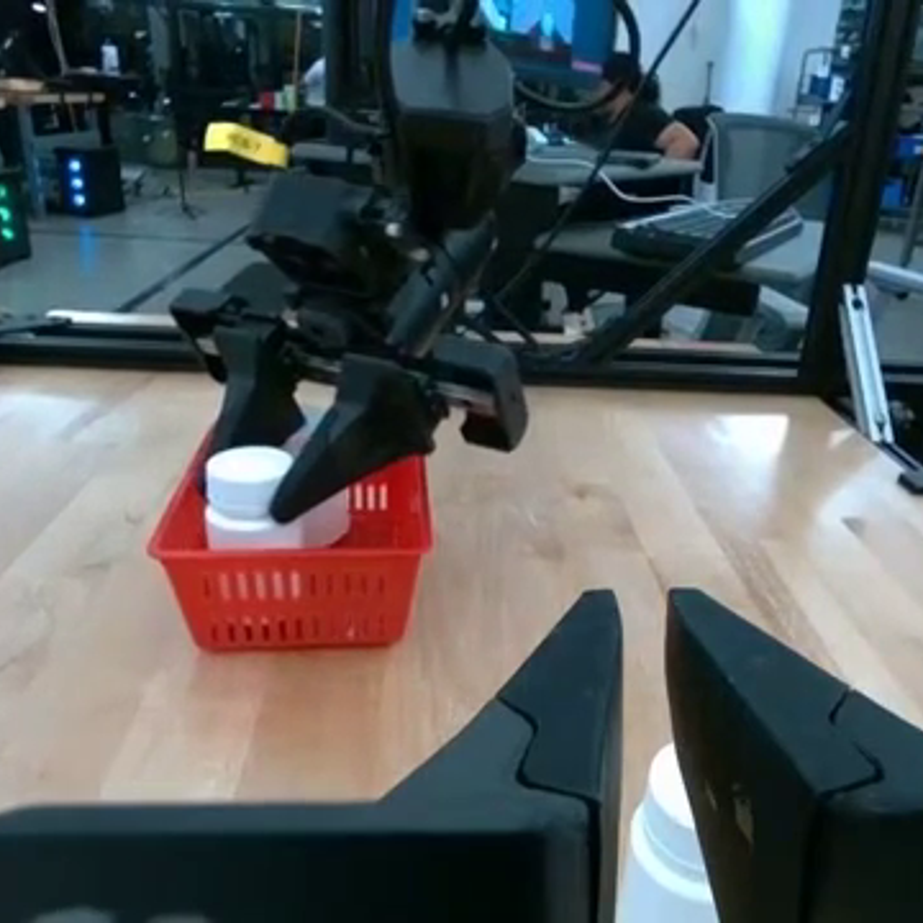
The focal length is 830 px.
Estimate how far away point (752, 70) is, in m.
4.347
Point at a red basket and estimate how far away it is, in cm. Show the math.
Position in the image: (321, 598)
Edges: (152, 556), (426, 552)
Size in the image = √((426 - 152)² + (556 - 552)²) = 274 px
Physical size ≈ 10.8 cm
Depth = focal length · physical size / size in the image = 830 · 10.8 / 274 = 32.7 cm
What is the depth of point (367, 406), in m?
0.355
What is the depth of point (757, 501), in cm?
55.5
